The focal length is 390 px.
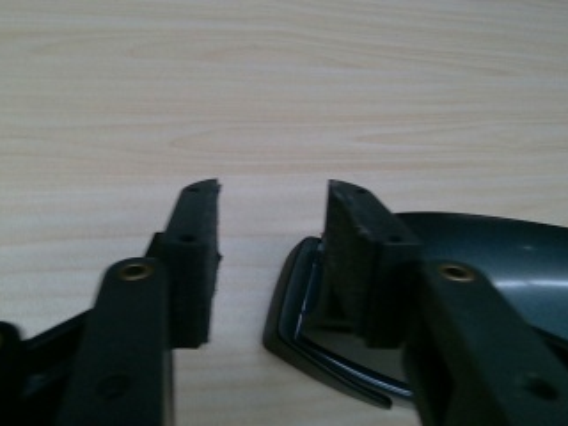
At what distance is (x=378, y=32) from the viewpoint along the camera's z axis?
10.96 inches

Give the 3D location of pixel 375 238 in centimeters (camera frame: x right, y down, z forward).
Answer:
(1.9, 0.5, 8.3)

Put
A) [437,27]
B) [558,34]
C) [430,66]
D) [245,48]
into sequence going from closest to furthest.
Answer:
[245,48], [430,66], [437,27], [558,34]

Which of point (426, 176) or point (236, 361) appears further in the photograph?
point (426, 176)

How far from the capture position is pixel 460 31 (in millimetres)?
306

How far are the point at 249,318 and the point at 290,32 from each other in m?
0.19

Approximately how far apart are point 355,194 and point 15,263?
0.414 ft

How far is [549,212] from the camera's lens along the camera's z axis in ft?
0.72

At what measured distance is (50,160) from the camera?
0.530 ft

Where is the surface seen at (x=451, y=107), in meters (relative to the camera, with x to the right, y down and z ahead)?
(0.104, -0.066, 0.250)

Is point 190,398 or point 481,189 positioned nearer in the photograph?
point 190,398

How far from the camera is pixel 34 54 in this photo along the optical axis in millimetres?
192

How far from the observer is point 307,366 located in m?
0.14

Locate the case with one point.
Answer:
(512,274)

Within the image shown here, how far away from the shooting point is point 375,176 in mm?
204

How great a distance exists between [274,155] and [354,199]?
0.326 feet

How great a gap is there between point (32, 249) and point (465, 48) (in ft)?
1.01

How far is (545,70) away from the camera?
0.994 feet
